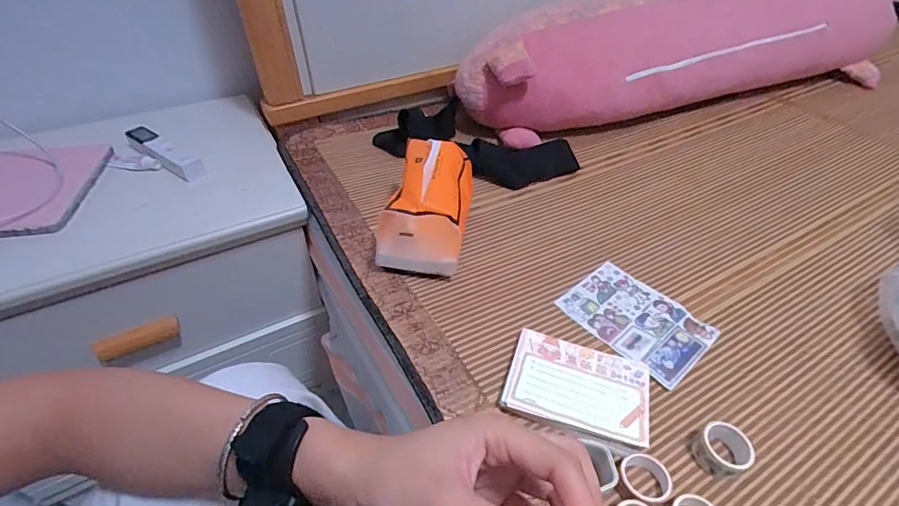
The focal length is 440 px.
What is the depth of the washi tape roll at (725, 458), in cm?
35.3
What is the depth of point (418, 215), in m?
0.46
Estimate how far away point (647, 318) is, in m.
0.46
